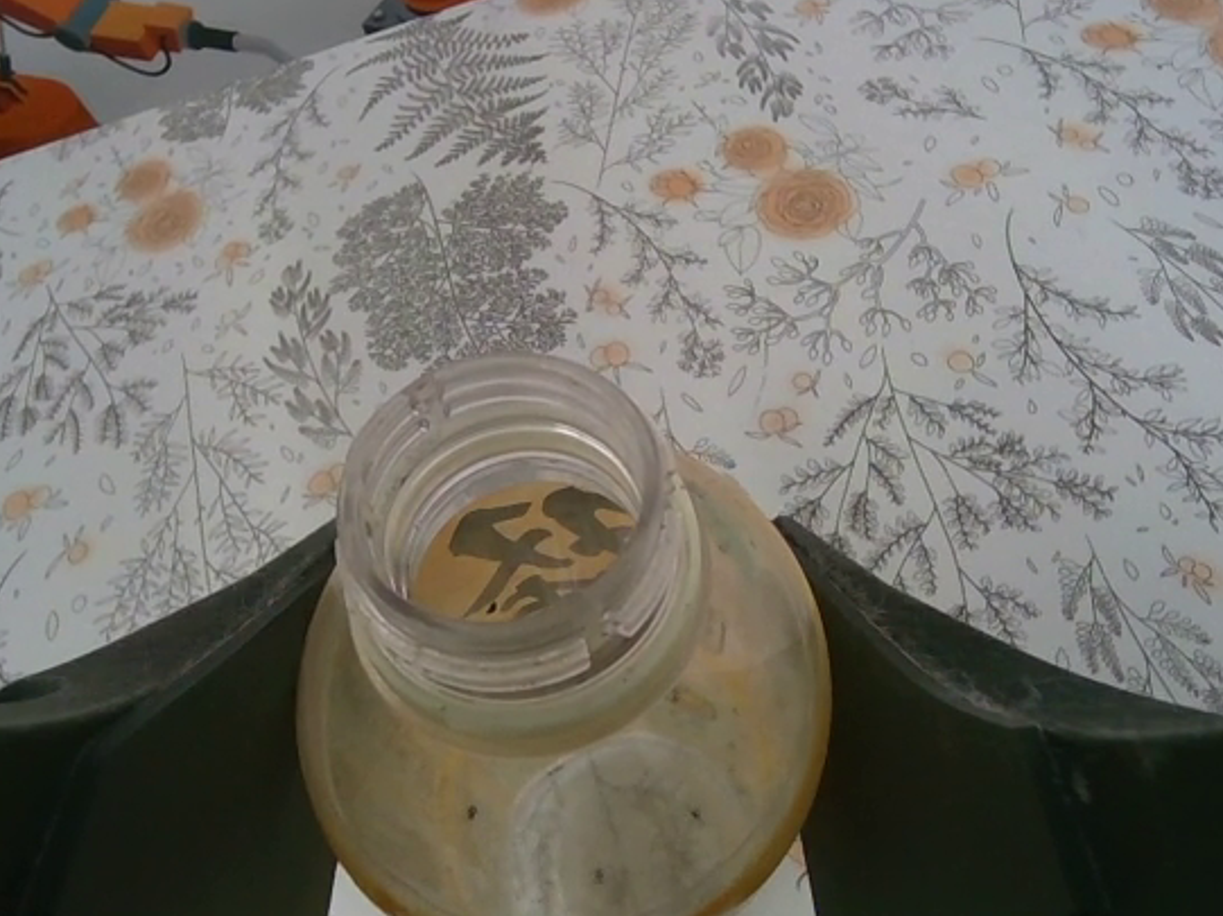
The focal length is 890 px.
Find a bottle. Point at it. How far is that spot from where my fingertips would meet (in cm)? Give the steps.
Where the fingertips would meet: at (570, 534), depth ≈ 14.9 cm
Bottle: at (564, 715), depth ≈ 8.8 cm
Ahead = object depth - fingertip depth = 8.8 - 14.9 = -6.1 cm
Right of the fingertips ≈ 0.0 cm
Down from the fingertips ≈ 1.0 cm
Distance = sqrt(ahead^2 + right^2 + down^2) = sqrt((-6.1)^2 + 0.0^2 + 1.0^2) = 6.2 cm
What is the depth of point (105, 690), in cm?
7.4
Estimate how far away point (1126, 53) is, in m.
0.382
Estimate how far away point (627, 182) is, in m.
0.393
